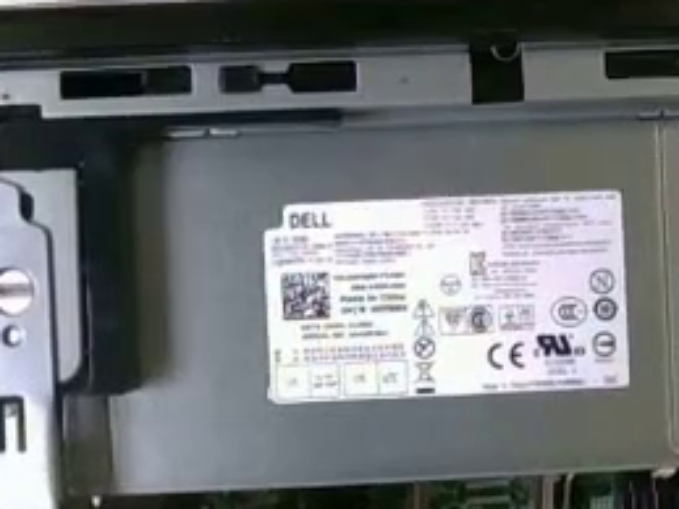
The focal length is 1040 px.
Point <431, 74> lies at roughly 22 centimeters from the camera.
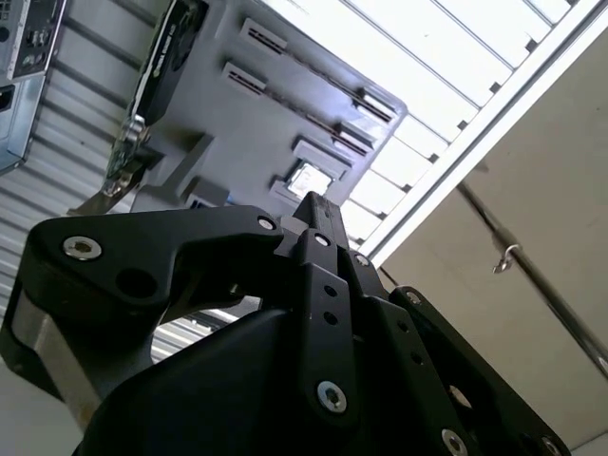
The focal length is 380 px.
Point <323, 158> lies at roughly 36 centimeters from the camera.
